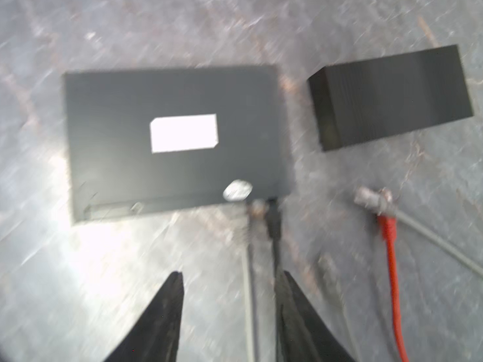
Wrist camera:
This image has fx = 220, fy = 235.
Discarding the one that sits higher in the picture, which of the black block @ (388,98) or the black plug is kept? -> The black plug.
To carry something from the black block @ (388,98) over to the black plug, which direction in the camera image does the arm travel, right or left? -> Left.
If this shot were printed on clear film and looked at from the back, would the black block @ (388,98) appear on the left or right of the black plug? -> Left.
